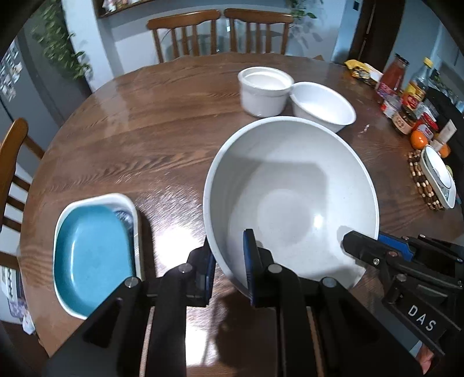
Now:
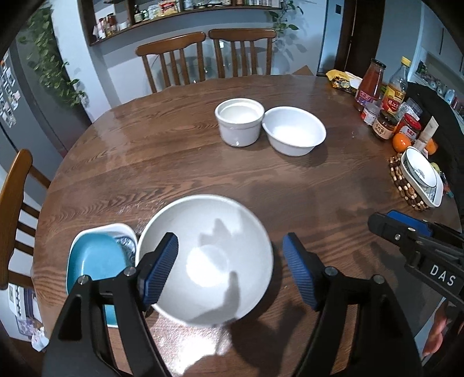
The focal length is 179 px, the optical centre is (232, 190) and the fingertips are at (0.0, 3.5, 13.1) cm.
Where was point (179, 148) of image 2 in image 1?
[191, 114]
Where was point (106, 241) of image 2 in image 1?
[101, 215]
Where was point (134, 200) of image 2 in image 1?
[135, 168]
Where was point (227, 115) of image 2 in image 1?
[253, 80]
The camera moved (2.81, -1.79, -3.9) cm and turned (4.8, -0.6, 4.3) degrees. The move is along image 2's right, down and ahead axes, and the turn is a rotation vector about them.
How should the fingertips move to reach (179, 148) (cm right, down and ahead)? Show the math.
In image 1: (191, 114)
Lens distortion: too large to triangulate
Depth ≈ 32.1 cm
Right of the camera ≈ -10.2 cm
Down from the camera ≈ -7.8 cm
From the fingertips = (right, down, depth) − fingertips = (-10.2, -7.8, 32.1) − (0.0, 3.5, 13.1) = (-10.2, -11.3, 19.0) cm
If I closed now, would that point be between the fingertips? no
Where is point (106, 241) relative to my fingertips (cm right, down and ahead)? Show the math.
In image 1: (101, 215)
Lens distortion: too large to triangulate
Depth ≈ 19.8 cm
Right of the camera ≈ -17.8 cm
Down from the camera ≈ 7.2 cm
From the fingertips = (right, down, depth) − fingertips = (-17.8, 7.2, 19.8) − (0.0, 3.5, 13.1) = (-17.8, 3.7, 6.7) cm
If I closed now, would that point be between the fingertips? no
